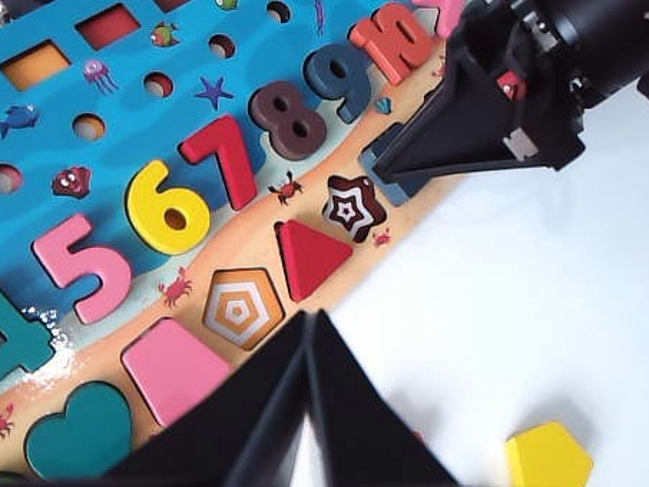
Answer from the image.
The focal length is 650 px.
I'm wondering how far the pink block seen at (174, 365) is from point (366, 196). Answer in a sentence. It comes to 12.9 cm.
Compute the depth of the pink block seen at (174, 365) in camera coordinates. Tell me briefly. About 27.6 cm.
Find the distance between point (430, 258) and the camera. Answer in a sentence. The depth is 33.8 cm.
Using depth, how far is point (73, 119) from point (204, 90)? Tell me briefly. About 6.1 cm.
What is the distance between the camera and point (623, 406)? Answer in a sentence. It's roughly 33.3 cm from the lens.
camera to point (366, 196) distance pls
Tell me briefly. Maybe 33.7 cm.
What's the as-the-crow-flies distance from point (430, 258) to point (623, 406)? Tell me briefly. Just about 12.5 cm.
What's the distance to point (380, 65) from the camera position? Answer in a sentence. That's 36.0 cm.
